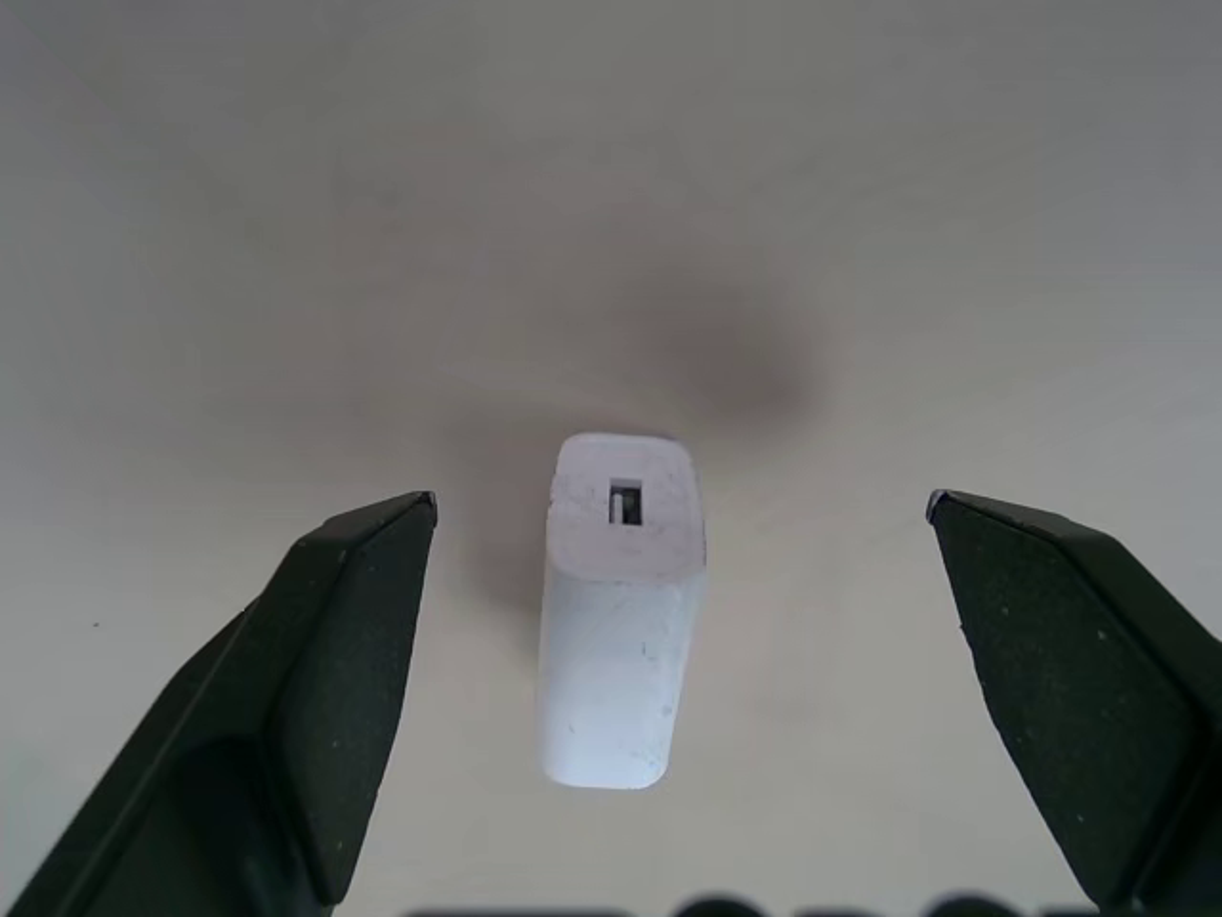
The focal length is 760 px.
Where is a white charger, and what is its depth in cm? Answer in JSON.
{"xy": [615, 629], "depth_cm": 9.4}
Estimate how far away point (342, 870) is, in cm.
7.0
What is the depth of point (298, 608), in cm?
6.7
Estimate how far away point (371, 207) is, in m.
0.097
